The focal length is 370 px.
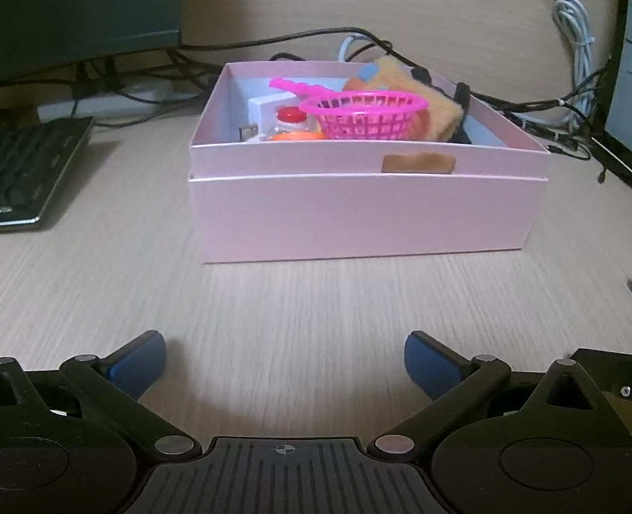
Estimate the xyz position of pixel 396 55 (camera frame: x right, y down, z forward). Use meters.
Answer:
(0.091, -0.214, 0.356)

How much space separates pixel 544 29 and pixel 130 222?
521 mm

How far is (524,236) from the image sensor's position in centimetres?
21.1

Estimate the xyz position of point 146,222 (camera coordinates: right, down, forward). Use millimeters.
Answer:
(-109, -22, 226)

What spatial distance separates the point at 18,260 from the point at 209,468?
0.727 ft

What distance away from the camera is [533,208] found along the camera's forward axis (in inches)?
7.67

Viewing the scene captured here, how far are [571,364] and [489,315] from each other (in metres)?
0.098

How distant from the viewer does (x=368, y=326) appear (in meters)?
0.173

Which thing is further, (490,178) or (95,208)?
(95,208)

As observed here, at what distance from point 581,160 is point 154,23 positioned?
0.486 meters

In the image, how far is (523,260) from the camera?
215 millimetres

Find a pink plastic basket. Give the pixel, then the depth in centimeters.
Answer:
(364,116), 21.2 centimeters

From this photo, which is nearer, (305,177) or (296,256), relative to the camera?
(305,177)

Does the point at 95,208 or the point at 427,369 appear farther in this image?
the point at 95,208

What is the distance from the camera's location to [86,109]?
0.372 metres

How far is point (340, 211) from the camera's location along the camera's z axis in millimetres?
187

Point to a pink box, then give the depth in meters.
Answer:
(363, 210), 0.189 meters

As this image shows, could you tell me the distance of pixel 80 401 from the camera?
0.237 feet

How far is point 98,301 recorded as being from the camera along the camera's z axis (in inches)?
6.73
